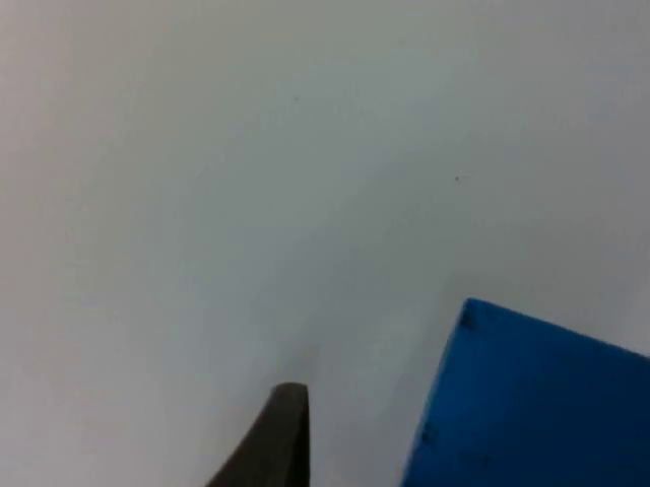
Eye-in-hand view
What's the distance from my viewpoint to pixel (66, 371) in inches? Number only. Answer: 6.5
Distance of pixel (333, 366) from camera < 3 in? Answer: no
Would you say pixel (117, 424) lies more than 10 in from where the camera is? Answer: no
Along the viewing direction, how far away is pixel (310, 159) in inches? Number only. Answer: 7.3
